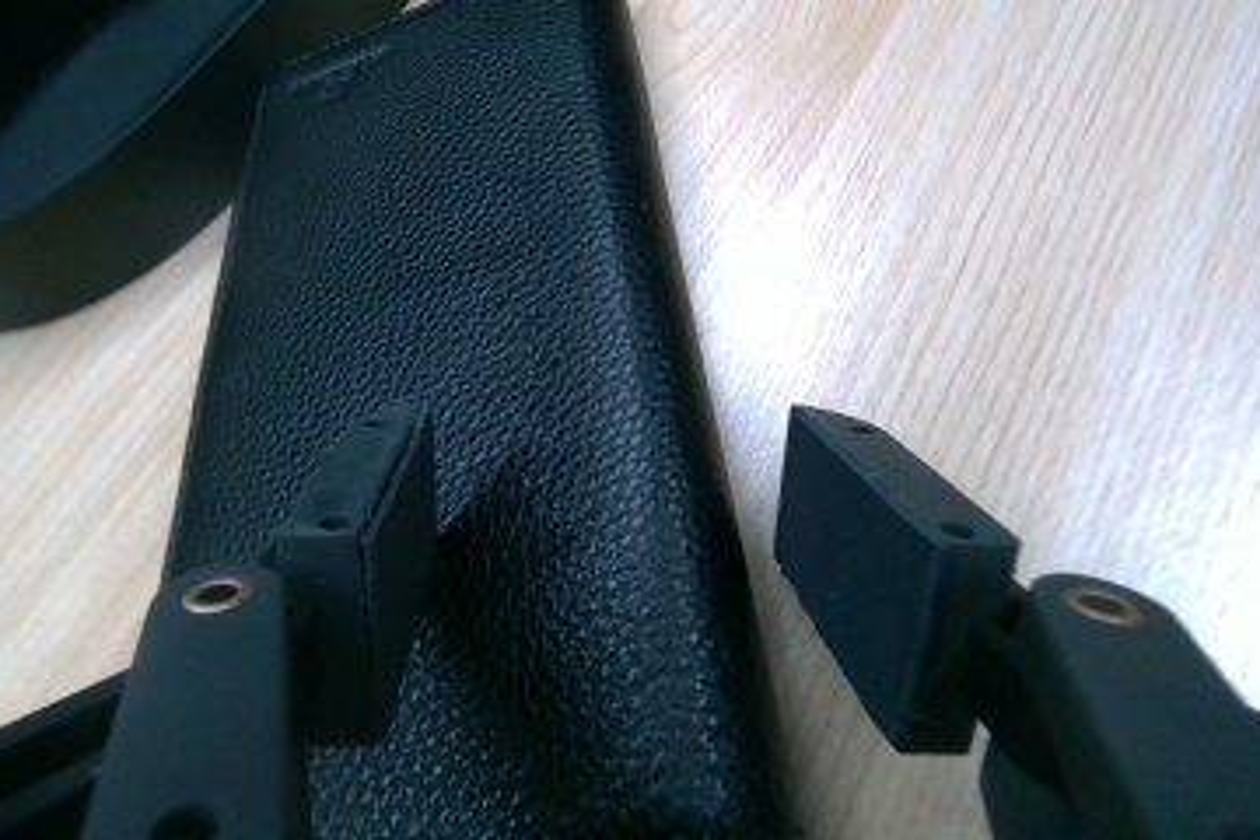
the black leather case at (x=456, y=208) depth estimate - 5.8 inches
